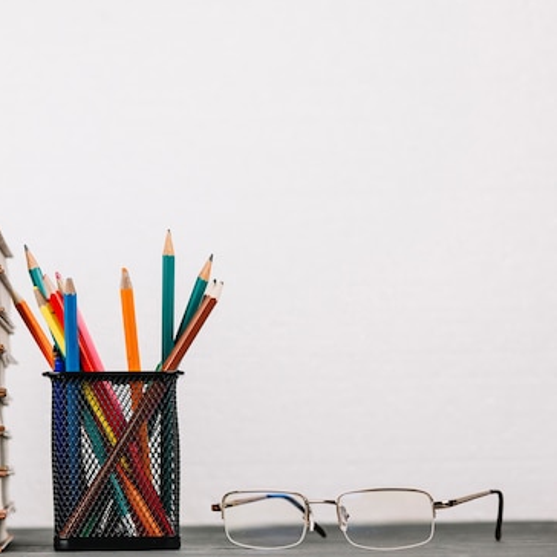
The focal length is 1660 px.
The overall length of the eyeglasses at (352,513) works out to 16.4 centimetres.
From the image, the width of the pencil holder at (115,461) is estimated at 7.1 centimetres.
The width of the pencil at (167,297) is 0.7 centimetres.
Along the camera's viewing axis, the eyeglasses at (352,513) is 97.9 centimetres out.
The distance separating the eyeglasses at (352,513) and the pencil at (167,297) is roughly 17.4 centimetres.
